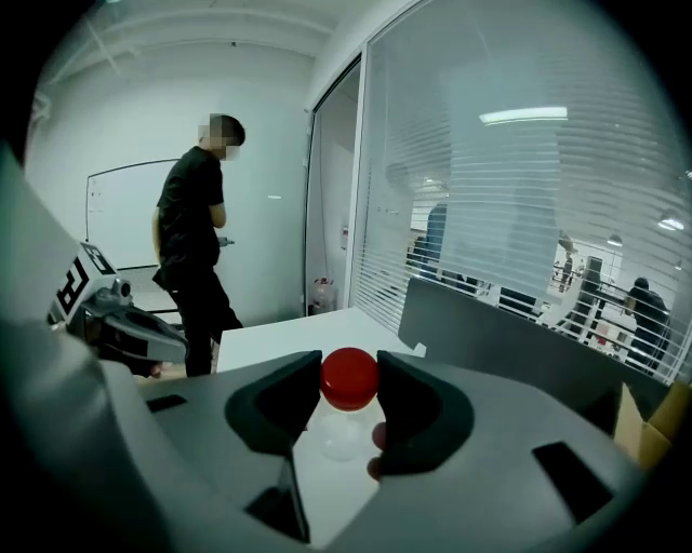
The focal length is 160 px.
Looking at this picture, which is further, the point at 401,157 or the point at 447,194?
the point at 401,157

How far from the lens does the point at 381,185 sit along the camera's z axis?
0.651 m

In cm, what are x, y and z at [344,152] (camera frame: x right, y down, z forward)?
(-2.9, -151.3, 181.3)

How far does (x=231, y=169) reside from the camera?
106.4 cm

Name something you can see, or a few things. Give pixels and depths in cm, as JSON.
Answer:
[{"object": "red cap", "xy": [348, 378], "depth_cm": 9.3}]

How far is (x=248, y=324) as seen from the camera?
1443 millimetres

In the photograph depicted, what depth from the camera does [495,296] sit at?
13.28 inches

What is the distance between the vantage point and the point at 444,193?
1.414 feet

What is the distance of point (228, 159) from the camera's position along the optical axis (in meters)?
1.028

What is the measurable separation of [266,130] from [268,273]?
53.43 inches

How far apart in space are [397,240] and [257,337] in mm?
636

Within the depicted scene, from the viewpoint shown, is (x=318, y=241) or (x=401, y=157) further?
(x=318, y=241)

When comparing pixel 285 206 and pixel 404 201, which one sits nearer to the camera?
pixel 404 201

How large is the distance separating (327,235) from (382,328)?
1.522m

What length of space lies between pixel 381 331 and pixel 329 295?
1.383 meters

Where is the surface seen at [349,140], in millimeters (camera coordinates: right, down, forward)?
(41, -1709, 1802)

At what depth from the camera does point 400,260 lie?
60.6 cm

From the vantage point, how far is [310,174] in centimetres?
146.3
